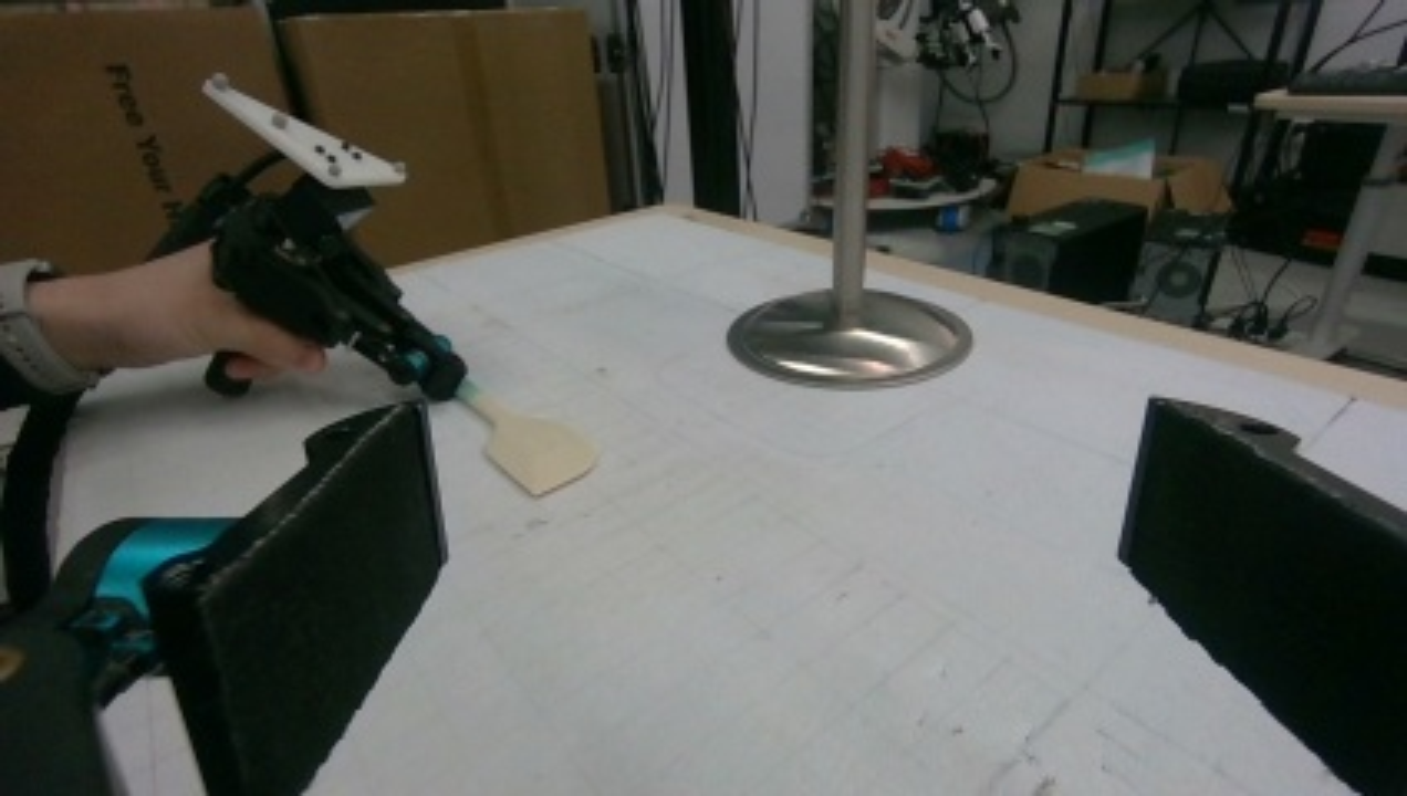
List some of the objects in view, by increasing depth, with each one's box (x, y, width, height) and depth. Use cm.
1. metal pole stand: [727, 0, 245, 388]; 42.6 cm
2. cardboard box: [0, 7, 285, 265]; 133.6 cm
3. black computer tower: [989, 199, 159, 106]; 163.6 cm
4. black computer tower: [1128, 209, 100, 116]; 165.3 cm
5. cardboard box: [282, 10, 329, 255]; 168.4 cm
6. cardboard box: [1009, 149, 222, 67]; 229.1 cm
7. cardboard box: [1075, 70, 93, 33]; 279.2 cm

